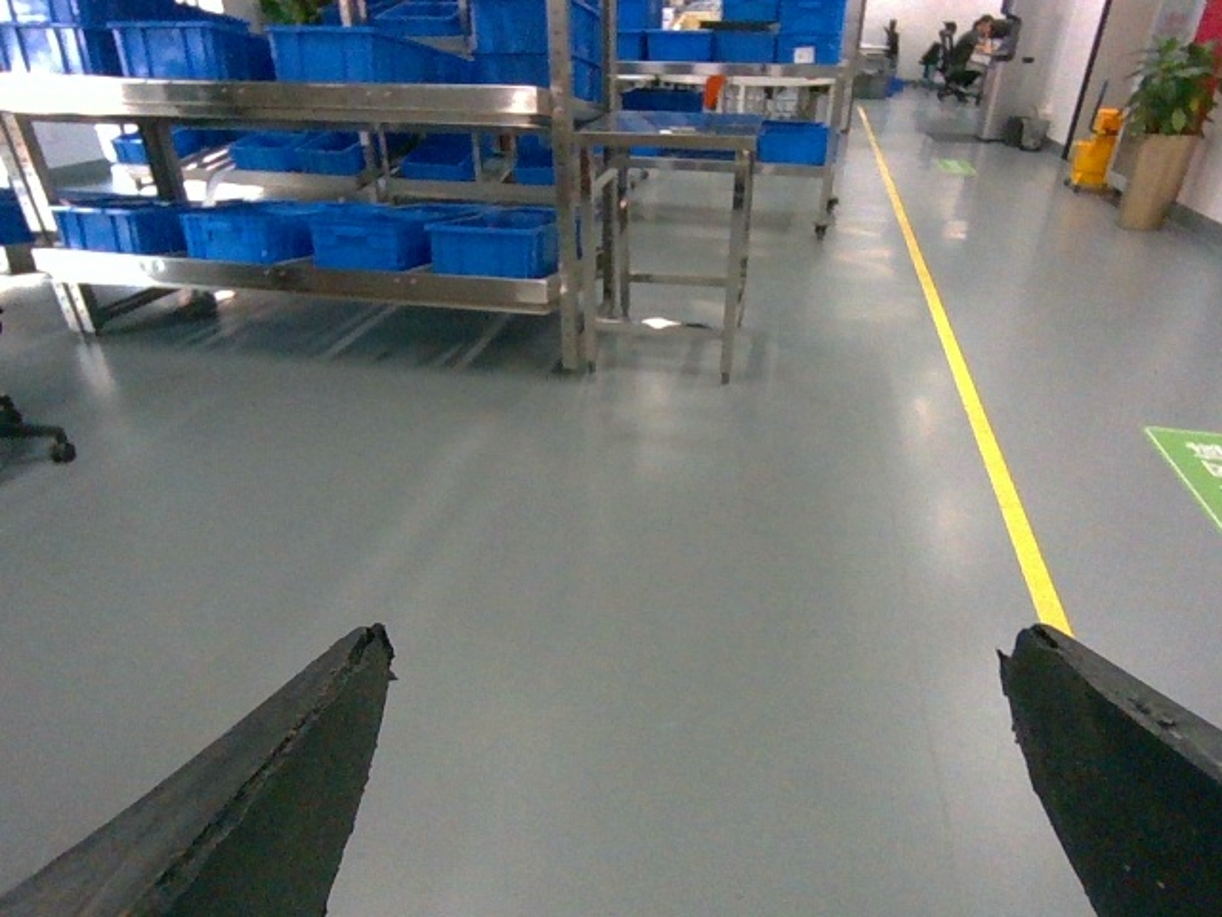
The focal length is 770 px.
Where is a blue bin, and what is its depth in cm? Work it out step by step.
Position in the image: (499, 243)
Endpoints: (432, 243), (556, 243)
Span in pixels = 556 - 432 = 124 px
Real span ≈ 38.5 cm
Depth = focal length * real span / span in pixels = 770 * 38.5 / 124 = 239.1 cm
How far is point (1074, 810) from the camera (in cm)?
8.7
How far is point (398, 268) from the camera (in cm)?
247.8
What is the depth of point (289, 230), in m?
2.597
